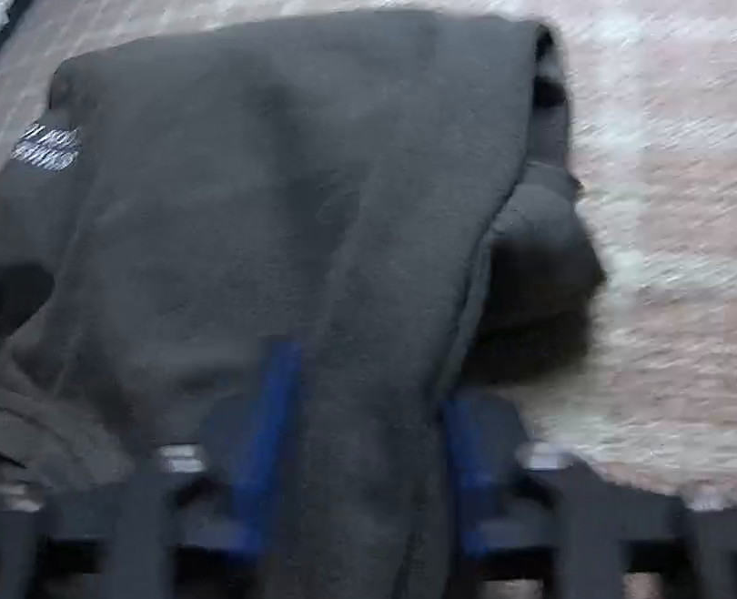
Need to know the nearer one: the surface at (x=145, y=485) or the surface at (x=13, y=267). surface at (x=145, y=485)
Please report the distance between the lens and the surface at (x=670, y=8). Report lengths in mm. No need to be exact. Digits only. 136
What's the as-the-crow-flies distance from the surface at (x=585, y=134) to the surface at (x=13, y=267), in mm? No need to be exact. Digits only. 195
